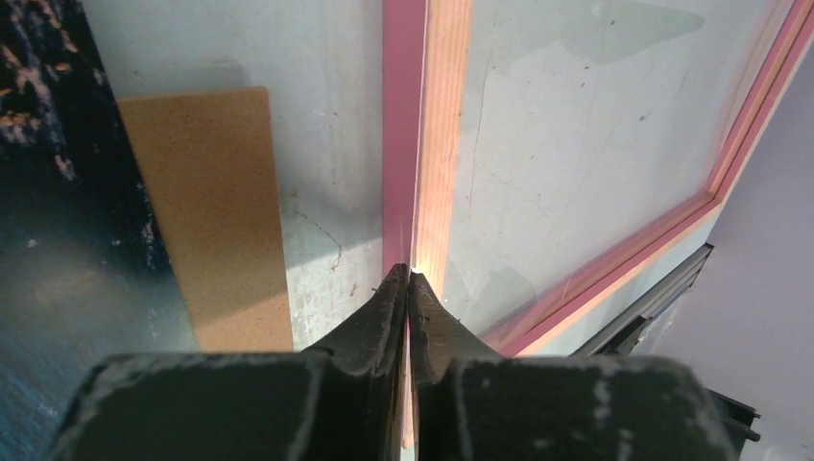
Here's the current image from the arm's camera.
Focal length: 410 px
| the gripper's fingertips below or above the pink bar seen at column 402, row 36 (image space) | below |
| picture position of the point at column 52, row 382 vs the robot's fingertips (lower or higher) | lower |
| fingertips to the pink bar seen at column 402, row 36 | 8 centimeters |
